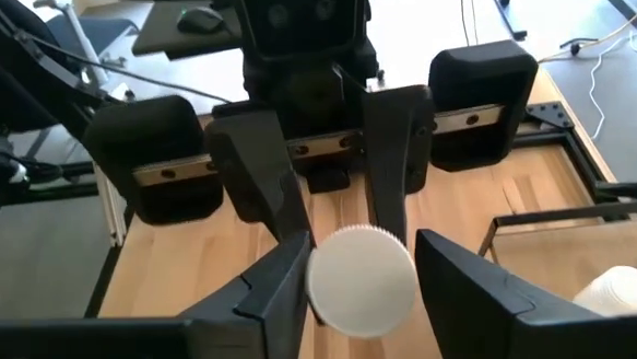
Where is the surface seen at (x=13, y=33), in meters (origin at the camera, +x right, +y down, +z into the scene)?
(-0.346, -0.166, 0.418)

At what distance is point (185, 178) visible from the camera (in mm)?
159

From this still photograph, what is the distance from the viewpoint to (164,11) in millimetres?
896

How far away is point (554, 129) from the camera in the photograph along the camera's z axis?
55.3 cm

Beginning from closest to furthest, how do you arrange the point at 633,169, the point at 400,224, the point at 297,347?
1. the point at 297,347
2. the point at 400,224
3. the point at 633,169

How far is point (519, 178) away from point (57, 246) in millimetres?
768

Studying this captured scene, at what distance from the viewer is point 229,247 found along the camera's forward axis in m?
0.546

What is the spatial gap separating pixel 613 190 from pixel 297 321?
56.2cm

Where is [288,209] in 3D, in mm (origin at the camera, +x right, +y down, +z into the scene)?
(-11, 11, 132)

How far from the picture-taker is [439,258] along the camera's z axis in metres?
0.086

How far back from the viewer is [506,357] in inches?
2.35

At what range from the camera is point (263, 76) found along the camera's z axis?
0.508 feet

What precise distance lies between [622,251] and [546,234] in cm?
6.2

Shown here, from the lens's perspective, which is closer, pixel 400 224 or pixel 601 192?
pixel 400 224

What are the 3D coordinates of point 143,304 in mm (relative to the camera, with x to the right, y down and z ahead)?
(-249, 179, 513)

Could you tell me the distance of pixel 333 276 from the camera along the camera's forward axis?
0.087 m

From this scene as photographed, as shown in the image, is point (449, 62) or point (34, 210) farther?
point (34, 210)

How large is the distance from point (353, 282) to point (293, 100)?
94 millimetres

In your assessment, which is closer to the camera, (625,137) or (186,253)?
(186,253)

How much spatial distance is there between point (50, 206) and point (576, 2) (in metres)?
2.939

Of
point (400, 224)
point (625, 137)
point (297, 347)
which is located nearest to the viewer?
point (297, 347)

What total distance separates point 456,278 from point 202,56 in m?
0.930

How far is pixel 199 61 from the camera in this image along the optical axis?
87.5cm
